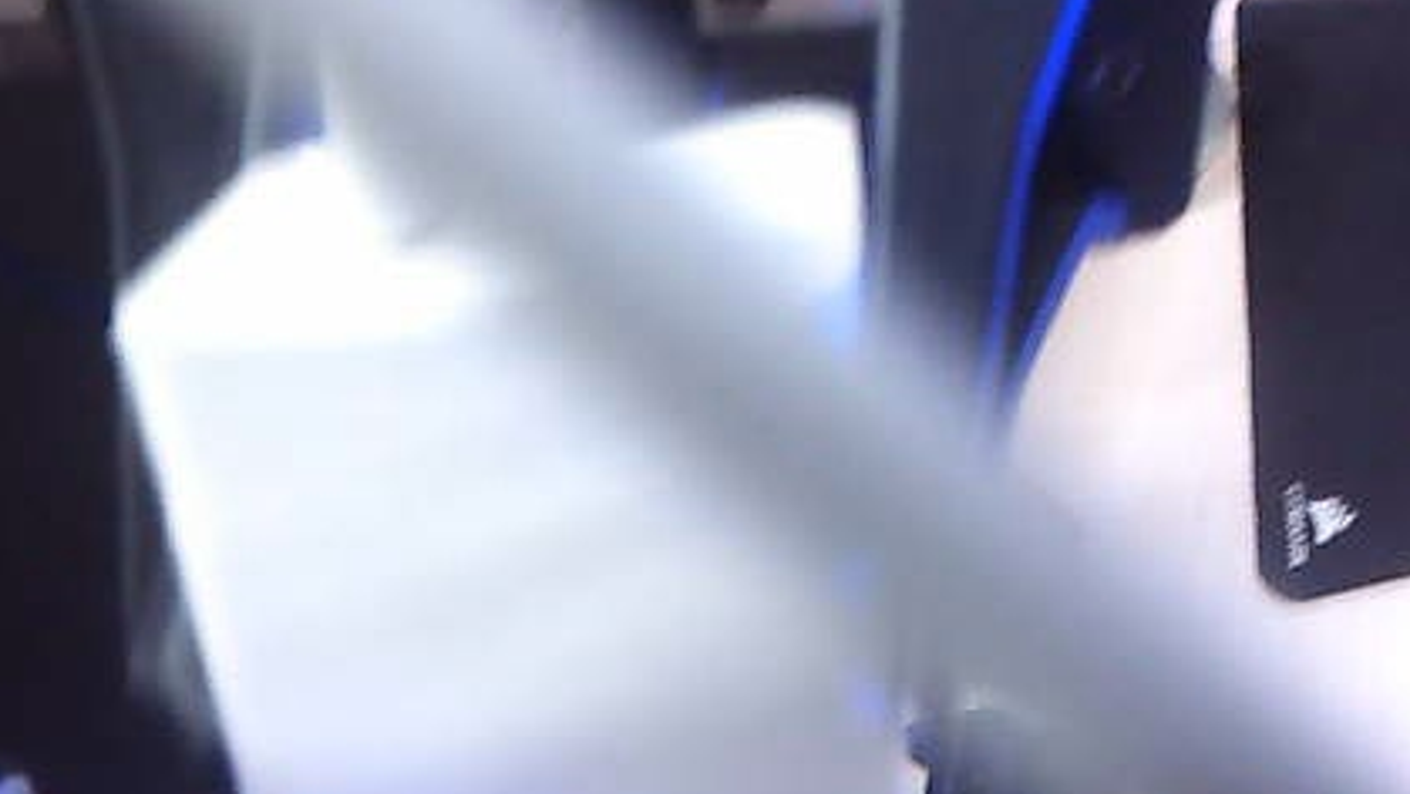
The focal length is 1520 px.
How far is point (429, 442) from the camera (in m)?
0.087
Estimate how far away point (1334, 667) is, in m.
0.449
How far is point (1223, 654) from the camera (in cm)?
47.9
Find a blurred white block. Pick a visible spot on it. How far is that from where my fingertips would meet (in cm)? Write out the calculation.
Where the fingertips would meet: at (603, 787), depth ≈ 9.5 cm
Blurred white block: at (526, 543), depth ≈ 8.8 cm
Ahead = object depth - fingertip depth = 8.8 - 9.5 = -0.7 cm
Right of the fingertips ≈ -0.4 cm
Down from the fingertips ≈ -1.7 cm
Total distance = √(ahead² + right² + down²) = √((-0.7)² + (-0.4)² + (-1.7)²) = 1.9 cm
